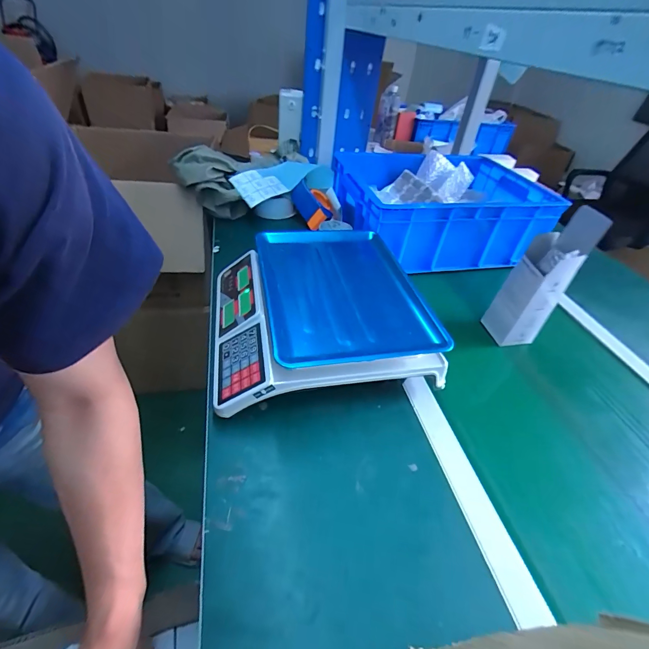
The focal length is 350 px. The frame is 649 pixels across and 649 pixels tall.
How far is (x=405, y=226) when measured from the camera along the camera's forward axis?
28.88 inches

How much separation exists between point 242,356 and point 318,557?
264 mm

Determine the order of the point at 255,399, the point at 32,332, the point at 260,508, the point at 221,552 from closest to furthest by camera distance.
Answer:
the point at 32,332
the point at 221,552
the point at 260,508
the point at 255,399

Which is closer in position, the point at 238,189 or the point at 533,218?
the point at 533,218

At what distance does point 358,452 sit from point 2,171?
43.3cm

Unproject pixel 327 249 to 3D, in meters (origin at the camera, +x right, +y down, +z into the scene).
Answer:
(0.006, -0.143, 0.660)

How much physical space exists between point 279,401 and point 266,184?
63.6 cm

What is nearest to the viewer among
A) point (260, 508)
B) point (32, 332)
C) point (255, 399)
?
point (32, 332)

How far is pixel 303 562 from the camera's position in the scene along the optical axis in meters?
0.368

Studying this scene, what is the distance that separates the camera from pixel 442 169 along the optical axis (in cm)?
96.8

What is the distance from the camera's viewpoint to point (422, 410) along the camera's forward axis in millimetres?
512

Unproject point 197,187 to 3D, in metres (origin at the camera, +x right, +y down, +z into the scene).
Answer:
(-0.319, -0.346, 0.875)

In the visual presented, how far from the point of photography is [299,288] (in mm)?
559

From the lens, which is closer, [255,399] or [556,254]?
[255,399]

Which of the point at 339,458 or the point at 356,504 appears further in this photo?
the point at 339,458

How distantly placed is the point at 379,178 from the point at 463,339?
599mm

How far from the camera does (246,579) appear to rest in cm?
34.9

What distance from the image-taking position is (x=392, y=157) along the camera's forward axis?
0.989m

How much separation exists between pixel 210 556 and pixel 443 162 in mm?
1042

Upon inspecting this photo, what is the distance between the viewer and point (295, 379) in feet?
1.477

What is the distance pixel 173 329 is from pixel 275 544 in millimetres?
998

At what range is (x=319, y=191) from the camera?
0.981m

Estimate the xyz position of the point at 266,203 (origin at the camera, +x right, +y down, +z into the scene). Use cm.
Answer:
(-15.5, -32.1, 92.2)
